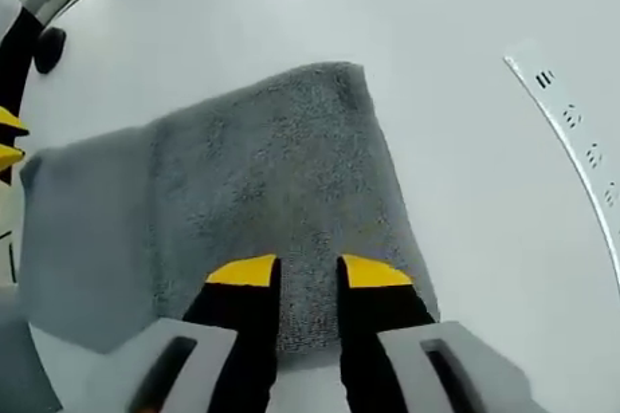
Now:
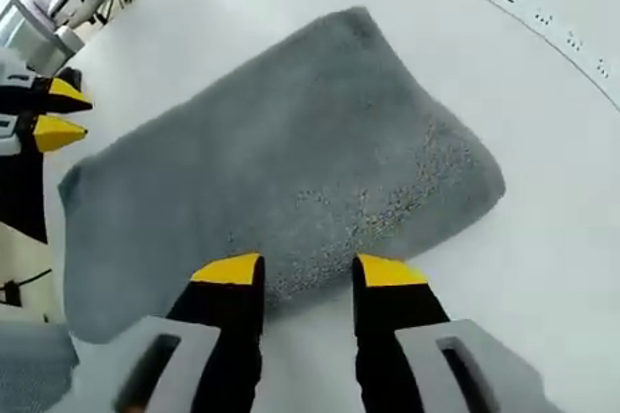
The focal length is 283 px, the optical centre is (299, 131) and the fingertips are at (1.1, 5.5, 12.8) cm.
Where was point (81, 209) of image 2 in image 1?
[39, 203]
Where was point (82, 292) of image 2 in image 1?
[37, 287]
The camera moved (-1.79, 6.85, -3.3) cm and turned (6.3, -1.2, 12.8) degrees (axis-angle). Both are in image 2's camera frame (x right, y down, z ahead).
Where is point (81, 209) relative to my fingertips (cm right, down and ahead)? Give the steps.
Match in image 1: (39, 203)
Lens distortion: too large to triangulate
Depth ≈ 21.5 cm
Right of the camera ≈ -22.1 cm
Down from the camera ≈ 7.9 cm
From the fingertips = (right, down, depth) − fingertips = (-22.1, 7.9, 21.5) − (1.1, 5.5, 12.8) = (-23.2, 2.4, 8.7) cm
Between the fingers? no
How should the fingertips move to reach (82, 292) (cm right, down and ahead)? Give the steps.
Match in image 1: (37, 287)
Lens distortion: too large to triangulate
Depth ≈ 16.7 cm
Right of the camera ≈ -19.7 cm
Down from the camera ≈ 14.7 cm
From the fingertips = (right, down, depth) − fingertips = (-19.7, 14.7, 16.7) − (1.1, 5.5, 12.8) = (-20.8, 9.2, 3.9) cm
Between the fingers? no
